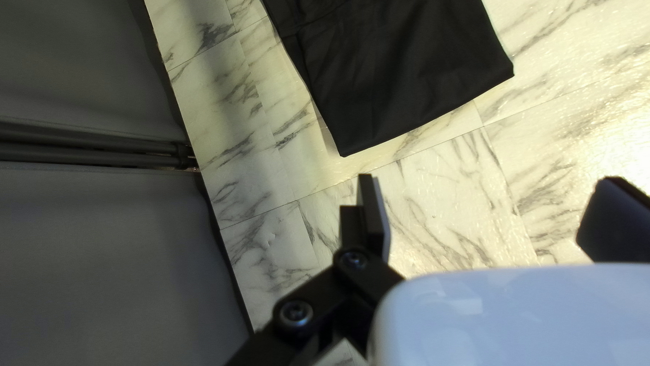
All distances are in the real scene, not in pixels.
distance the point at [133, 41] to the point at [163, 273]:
43.0 cm
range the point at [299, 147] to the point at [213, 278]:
26.3 cm
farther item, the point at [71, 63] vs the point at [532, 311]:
the point at [71, 63]
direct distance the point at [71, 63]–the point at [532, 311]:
64.5 cm
